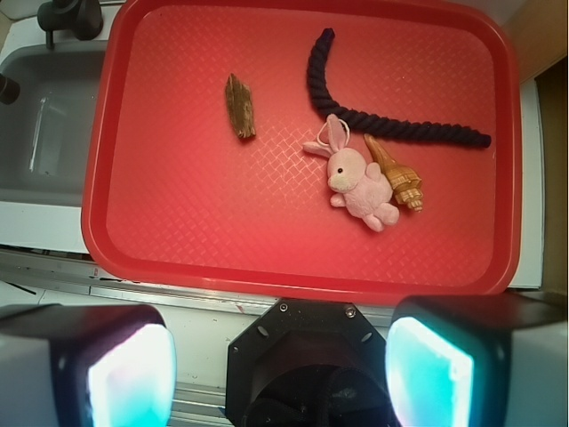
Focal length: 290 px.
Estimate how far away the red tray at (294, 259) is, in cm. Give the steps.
Physical span ≈ 42.0 cm
Edge pixels: (91, 152), (519, 152)
Span in pixels = 519 − 91 = 428 px
Distance from the camera = focal length × physical span / span in pixels = 290 × 42.0 / 428 = 28.5 cm
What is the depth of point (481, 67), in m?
0.286
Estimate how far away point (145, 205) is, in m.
0.290
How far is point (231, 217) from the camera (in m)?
0.286
